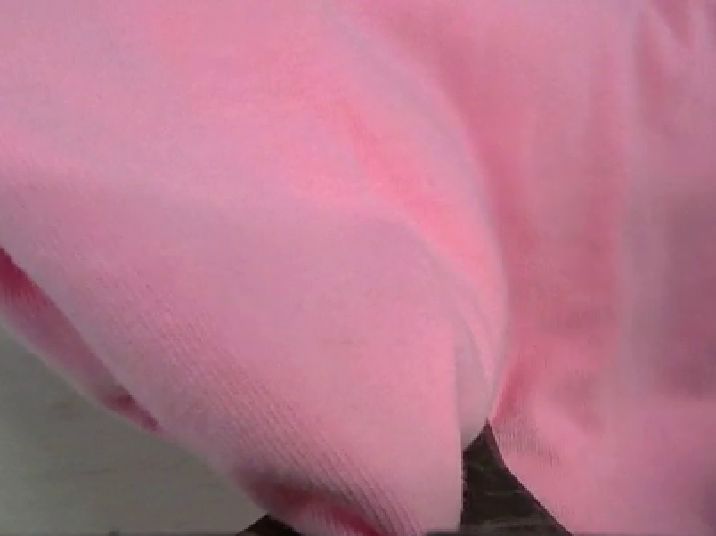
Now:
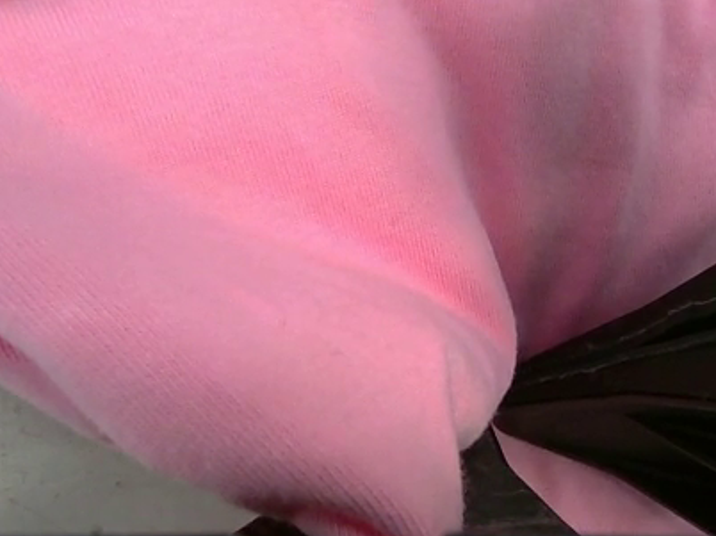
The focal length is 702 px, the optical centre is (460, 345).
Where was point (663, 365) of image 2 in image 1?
moved
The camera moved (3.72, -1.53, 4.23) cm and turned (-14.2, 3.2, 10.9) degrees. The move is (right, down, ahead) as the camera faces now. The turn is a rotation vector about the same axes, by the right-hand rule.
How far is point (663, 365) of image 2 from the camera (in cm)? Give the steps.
In image 1: it moved, so can't triangulate
Depth ≈ 12.1 cm
